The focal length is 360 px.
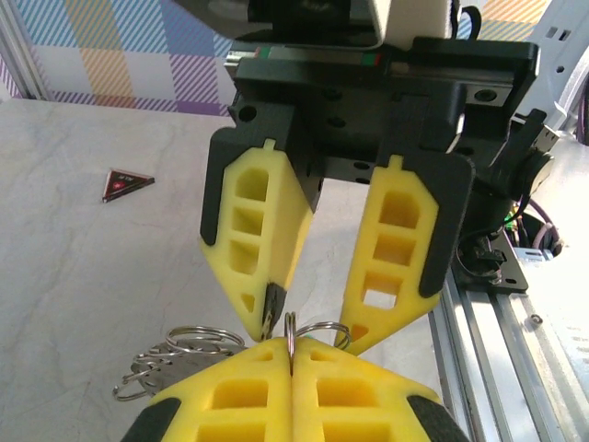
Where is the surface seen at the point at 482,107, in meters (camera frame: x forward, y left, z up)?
(0.115, -0.062, 0.037)

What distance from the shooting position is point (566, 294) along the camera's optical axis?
1.203ft

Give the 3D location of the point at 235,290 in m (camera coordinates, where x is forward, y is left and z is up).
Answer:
(0.117, 0.017, -0.022)

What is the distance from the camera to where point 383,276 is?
104 millimetres

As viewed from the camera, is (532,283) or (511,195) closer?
(511,195)

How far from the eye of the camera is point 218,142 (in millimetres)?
118

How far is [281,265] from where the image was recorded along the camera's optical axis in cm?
12.4

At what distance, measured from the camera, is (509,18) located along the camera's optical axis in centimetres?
56.2

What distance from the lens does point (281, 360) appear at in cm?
7.7

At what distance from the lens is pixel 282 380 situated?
2.71 inches

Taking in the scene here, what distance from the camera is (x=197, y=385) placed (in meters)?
0.068

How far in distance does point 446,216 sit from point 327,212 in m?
0.354

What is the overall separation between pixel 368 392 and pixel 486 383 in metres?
0.287

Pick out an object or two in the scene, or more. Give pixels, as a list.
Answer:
- keyring (291, 330)

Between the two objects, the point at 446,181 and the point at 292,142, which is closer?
the point at 446,181

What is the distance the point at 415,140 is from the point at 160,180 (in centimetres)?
44.6

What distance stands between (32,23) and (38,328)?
623 mm

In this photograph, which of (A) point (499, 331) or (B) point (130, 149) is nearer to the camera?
(A) point (499, 331)
